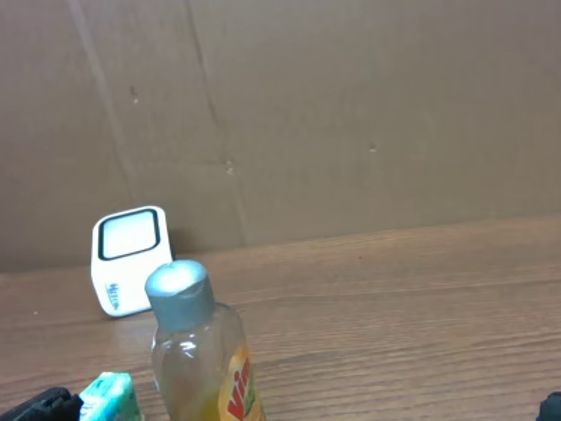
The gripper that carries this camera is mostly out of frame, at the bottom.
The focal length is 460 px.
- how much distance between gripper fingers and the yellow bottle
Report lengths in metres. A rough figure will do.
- 0.15 metres
